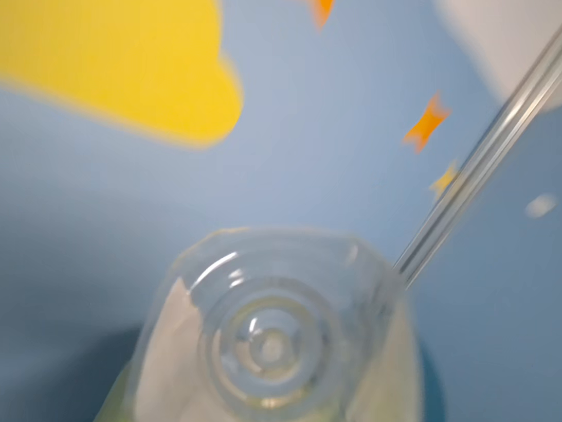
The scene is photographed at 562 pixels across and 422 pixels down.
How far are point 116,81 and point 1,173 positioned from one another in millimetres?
95

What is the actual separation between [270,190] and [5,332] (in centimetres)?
27.3

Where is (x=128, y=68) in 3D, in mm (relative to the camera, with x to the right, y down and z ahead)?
(-102, -86, 237)

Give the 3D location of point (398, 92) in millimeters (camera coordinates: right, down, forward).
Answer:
(123, -113, 410)

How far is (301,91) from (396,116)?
149mm

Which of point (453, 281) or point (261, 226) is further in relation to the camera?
point (453, 281)

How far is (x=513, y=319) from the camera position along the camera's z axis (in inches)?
21.78

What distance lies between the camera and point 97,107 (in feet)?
0.774

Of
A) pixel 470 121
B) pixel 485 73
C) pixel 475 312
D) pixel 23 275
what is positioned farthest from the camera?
pixel 475 312

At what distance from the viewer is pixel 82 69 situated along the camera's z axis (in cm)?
22.2

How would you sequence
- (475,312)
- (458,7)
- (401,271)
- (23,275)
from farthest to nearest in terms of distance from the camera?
(401,271) → (475,312) → (458,7) → (23,275)

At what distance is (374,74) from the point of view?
1.228 feet

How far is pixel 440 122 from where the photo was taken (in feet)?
1.597

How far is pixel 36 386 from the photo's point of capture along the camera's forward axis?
30.8 centimetres

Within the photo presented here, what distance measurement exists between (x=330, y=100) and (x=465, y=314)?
442 mm

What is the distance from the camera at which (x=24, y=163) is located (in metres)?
0.224

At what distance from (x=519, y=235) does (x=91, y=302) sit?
1.978ft

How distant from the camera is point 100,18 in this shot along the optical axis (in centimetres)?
21.7

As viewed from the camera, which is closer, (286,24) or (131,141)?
(131,141)

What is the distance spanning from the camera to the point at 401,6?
35.2cm

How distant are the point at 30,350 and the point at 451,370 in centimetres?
62.7

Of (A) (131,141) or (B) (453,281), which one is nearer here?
(A) (131,141)

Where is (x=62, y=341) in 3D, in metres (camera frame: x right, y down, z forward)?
(-0.214, 0.119, 0.305)
